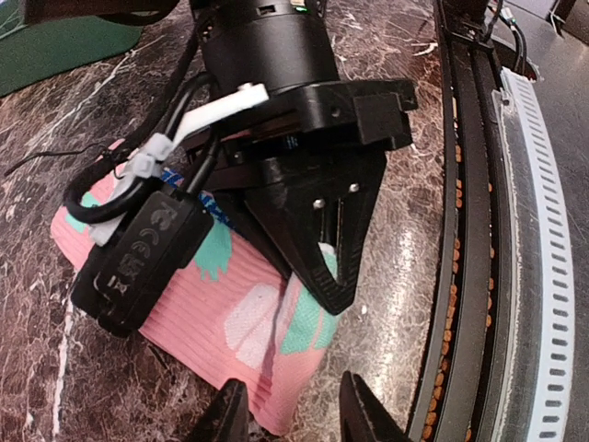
What's the approach-axis offset to the green tray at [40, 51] from the fingertips, in mm?
~238 millimeters
To have my jaws aim straight at the green tray, which way in my camera view: up or down?
up
What lateral correction lines the TCP up with the green tray, in mm?
280 millimeters left
